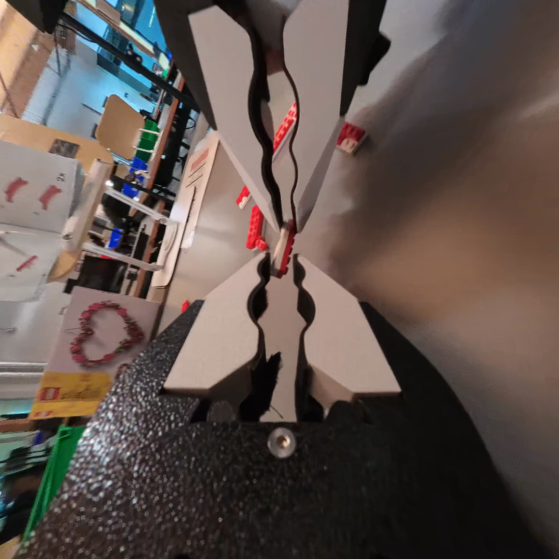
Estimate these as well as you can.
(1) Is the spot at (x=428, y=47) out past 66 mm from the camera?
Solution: yep
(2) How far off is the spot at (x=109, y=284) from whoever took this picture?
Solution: approximately 3122 mm
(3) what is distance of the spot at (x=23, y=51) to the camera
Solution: approximately 4469 mm
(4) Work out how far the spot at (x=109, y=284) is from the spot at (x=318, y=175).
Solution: approximately 3770 mm
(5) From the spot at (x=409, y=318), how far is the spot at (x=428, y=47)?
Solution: approximately 172 mm
